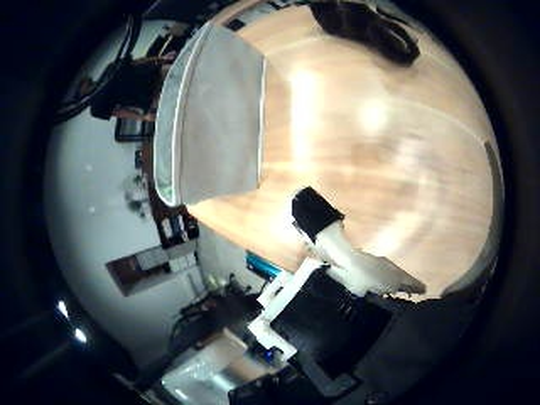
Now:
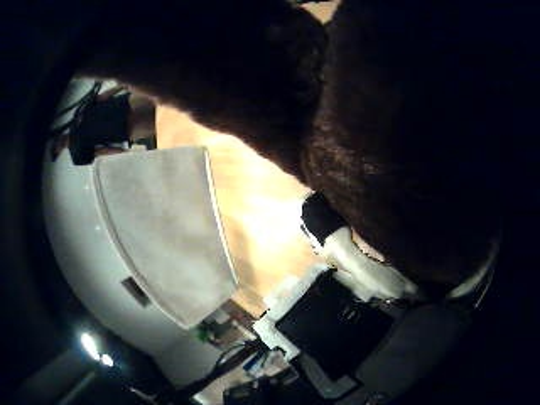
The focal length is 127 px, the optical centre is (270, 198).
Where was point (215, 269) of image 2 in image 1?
[246, 125]
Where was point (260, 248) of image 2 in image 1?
[301, 91]
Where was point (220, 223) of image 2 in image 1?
[261, 94]
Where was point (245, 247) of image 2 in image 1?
[285, 101]
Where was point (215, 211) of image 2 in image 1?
[260, 84]
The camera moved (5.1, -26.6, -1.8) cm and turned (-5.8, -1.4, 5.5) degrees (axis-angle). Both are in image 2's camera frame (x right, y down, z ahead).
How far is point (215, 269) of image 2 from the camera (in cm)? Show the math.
Same point in image 1: (246, 125)
Lens distortion: too large to triangulate
Estimated depth ~ 20.1 cm
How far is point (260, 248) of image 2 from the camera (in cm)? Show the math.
Same point in image 1: (301, 91)
Lens distortion: too large to triangulate
Estimated depth ~ 16.6 cm
